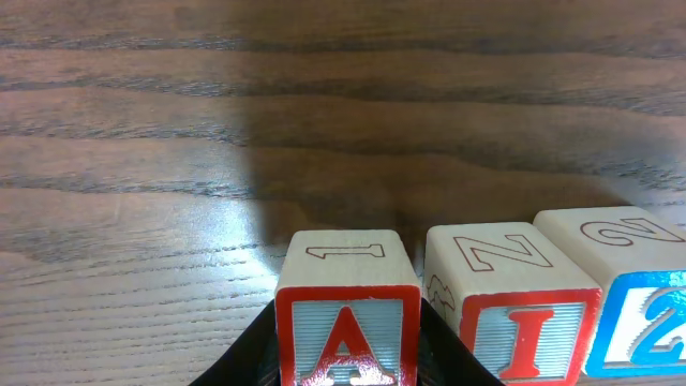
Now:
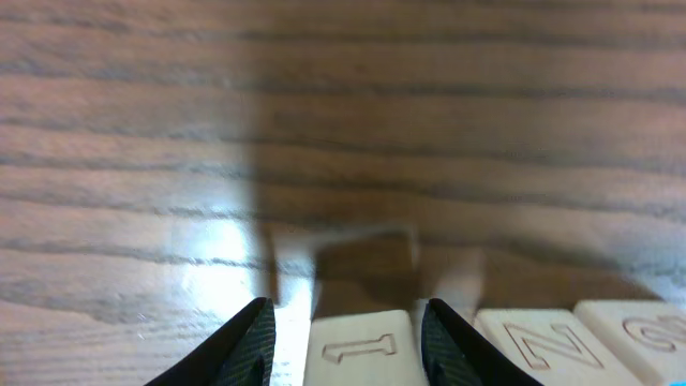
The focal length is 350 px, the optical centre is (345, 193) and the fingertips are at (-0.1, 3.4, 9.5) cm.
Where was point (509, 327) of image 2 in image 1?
[459, 239]
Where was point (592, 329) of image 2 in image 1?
[548, 235]
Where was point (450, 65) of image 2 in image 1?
out of view
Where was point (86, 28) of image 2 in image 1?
out of view
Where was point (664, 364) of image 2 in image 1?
[616, 258]
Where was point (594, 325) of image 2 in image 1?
[551, 231]
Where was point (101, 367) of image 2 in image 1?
[47, 309]
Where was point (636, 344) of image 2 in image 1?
[591, 244]
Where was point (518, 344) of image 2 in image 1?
[465, 253]
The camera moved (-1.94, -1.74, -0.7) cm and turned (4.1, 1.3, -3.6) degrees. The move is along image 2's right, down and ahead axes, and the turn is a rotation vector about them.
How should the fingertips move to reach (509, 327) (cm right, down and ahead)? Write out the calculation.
In image 1: (459, 239)
Lens distortion: small
With the camera's turn undone = (459, 239) rotated by (-4.1, -1.3, 3.6) degrees = (448, 271)
Disparity in x = 448 − 509 = -61 px
Pixels from centre = 448 − 345 = 103 px
Depth = (focal length × move right − pixels from centre × move ahead) ÷ disparity = (350 × (-1.94) − 103 × (-0.7)) ÷ (-61) = (-679 − (-72.1)) ÷ (-61) = -606.9 ÷ (-61) = 9.9 cm
Right of the camera = (x − centre x) × depth ÷ focal length = (509 − 345) × 9.9 ÷ 350 = 4.6 cm
Down from the camera = (y − centre y) × depth ÷ focal length = (327 − 193) × 9.9 ÷ 350 = 3.8 cm
Offset = (right, down, depth) − fingertips = (4.6, 3.8, 9.9) − (-0.1, 3.4, 9.5) = (4.7, 0.4, 0.4) cm
Between the fingers? maybe
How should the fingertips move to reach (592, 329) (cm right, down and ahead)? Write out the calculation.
In image 1: (548, 235)
Lens distortion: small
With the camera's turn undone = (548, 235) rotated by (-4.1, -1.3, 3.6) degrees = (536, 272)
Disparity in y = 272 − 329 = -57 px
Pixels from centre = 272 − 193 = 79 px
Depth = (focal length × move down − pixels from centre × move ahead) ÷ disparity = (350 × (-1.74) − 79 × (-0.7)) ÷ (-57) = (-609 − (-55.3)) ÷ (-57) = -553.7 ÷ (-57) = 9.7 cm
Right of the camera = (x − centre x) × depth ÷ focal length = (592 − 345) × 9.7 ÷ 350 = 6.8 cm
Down from the camera = (y − centre y) × depth ÷ focal length = (329 − 193) × 9.7 ÷ 350 = 3.8 cm
Offset = (right, down, depth) − fingertips = (6.8, 3.8, 9.7) − (-0.1, 3.4, 9.5) = (6.9, 0.4, 0.2) cm
Between the fingers? no
